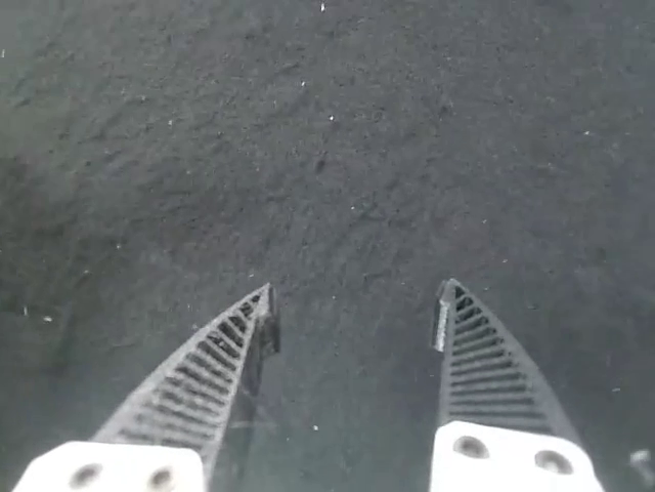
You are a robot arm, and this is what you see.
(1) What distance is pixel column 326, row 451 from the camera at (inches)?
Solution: Approx. 7.1 inches.
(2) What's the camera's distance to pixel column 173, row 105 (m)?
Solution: Approx. 0.217 metres.
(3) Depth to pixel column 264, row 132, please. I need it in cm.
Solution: Approx. 21.4 centimetres.
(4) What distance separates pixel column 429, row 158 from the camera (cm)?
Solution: Approx. 21.2 centimetres.
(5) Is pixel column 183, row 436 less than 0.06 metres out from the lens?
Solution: No.
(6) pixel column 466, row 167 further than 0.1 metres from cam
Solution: Yes.
